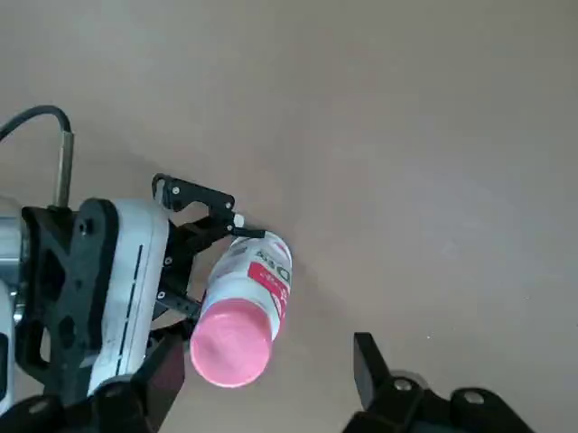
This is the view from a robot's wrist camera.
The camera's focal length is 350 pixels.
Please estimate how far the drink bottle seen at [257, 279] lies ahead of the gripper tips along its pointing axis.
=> Roughly 51 mm.
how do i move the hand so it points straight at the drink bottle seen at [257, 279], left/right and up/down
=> You'd go 11 mm to the left and 13 mm up.
